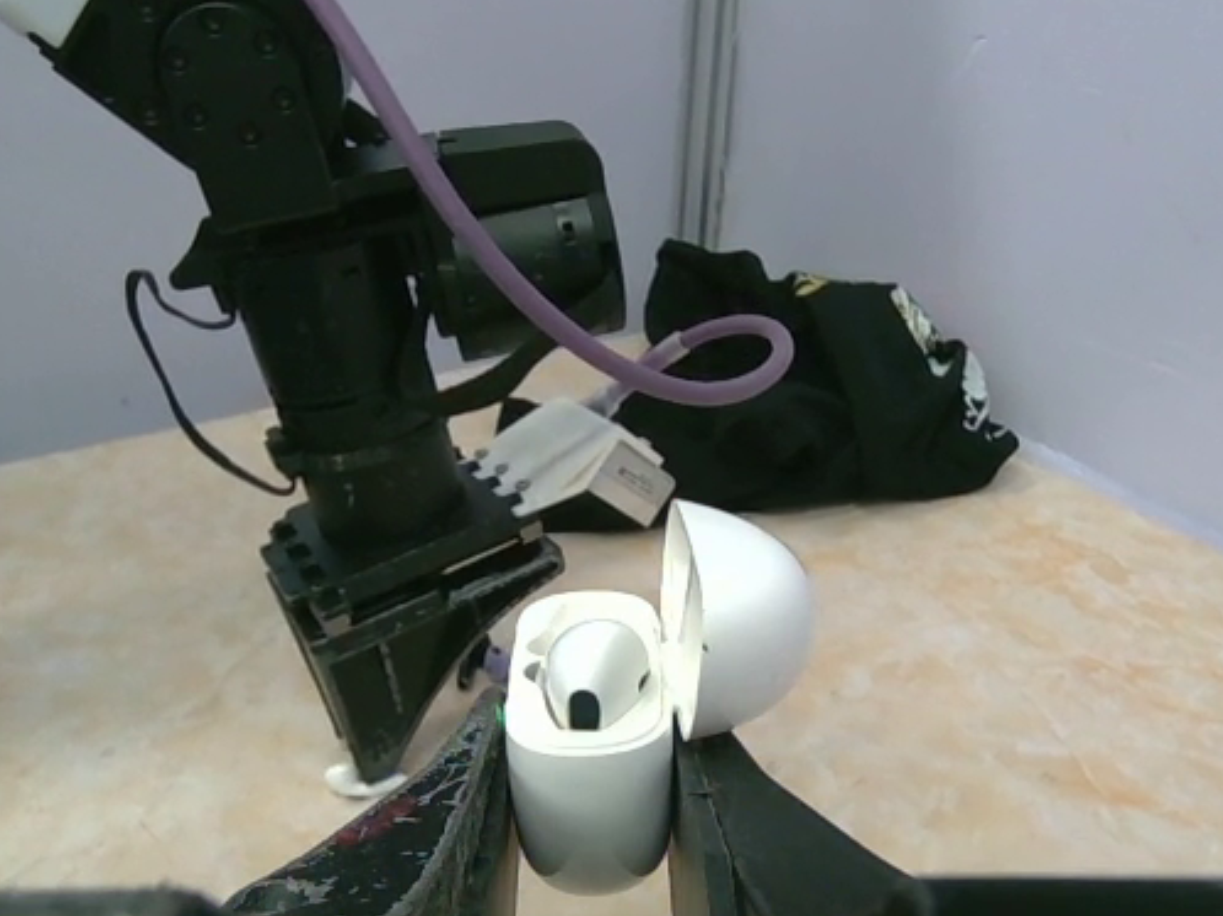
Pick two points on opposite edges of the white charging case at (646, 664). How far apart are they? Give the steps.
Physical size ≈ 4.7 cm
Edge pixels: (521, 831), (750, 527)
Size in the image = √((750 − 521)² + (831 − 527)²) = 381 px
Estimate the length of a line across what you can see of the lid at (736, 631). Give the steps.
Physical size ≈ 2.7 cm
Edge pixels: (736, 519), (736, 725)
Size in the image = 725 − 519 = 206 px
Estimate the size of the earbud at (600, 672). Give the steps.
Physical size ≈ 1.4 cm
Edge pixels: (543, 694), (647, 656)
Size in the image = √((647 − 543)² + (694 − 656)²) = 111 px
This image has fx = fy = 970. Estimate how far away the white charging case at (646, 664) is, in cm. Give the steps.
Depth = focal length × physical size / size in the image = 970 × 4.7 / 381 = 12.0 cm
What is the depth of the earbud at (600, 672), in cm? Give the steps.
Depth = focal length × physical size / size in the image = 970 × 1.4 / 111 = 12.2 cm
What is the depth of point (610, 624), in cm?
12.4
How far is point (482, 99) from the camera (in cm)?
75.3
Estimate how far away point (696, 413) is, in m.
0.646
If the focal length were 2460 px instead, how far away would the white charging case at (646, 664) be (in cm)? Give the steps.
Depth = focal length × physical size / size in the image = 2460 × 4.7 / 381 = 30.3 cm
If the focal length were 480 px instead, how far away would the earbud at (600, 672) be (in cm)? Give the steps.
Depth = focal length × physical size / size in the image = 480 × 1.4 / 111 = 6.1 cm
